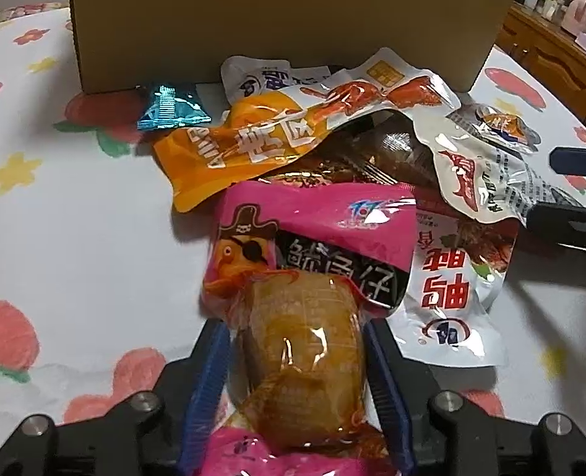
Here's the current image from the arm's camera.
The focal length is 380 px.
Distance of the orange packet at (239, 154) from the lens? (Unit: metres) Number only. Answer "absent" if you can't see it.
0.162
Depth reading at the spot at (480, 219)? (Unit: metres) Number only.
0.146
